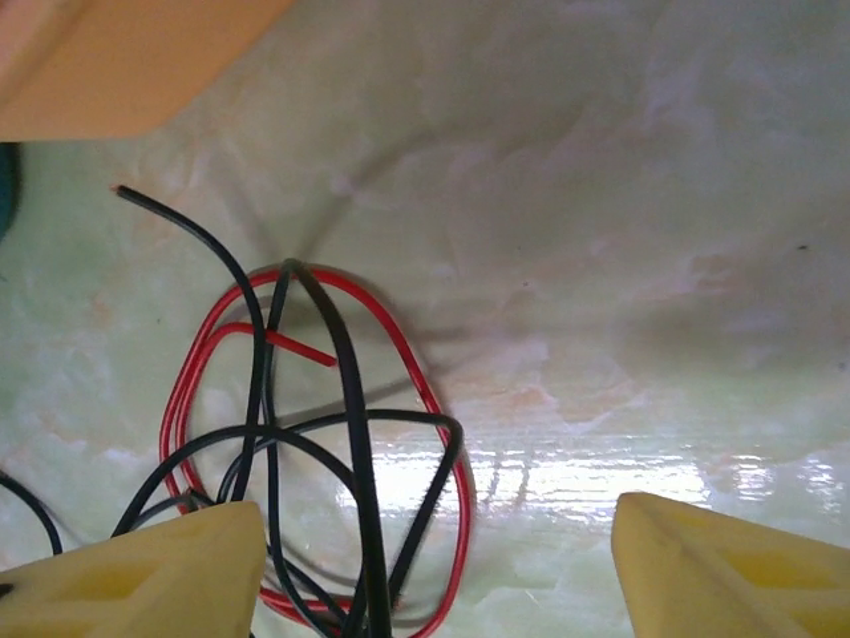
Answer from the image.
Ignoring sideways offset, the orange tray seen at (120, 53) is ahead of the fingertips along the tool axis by 42 mm.
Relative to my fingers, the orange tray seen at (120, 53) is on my left.
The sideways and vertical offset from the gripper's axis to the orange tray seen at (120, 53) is 61 mm to the left and 77 mm up.
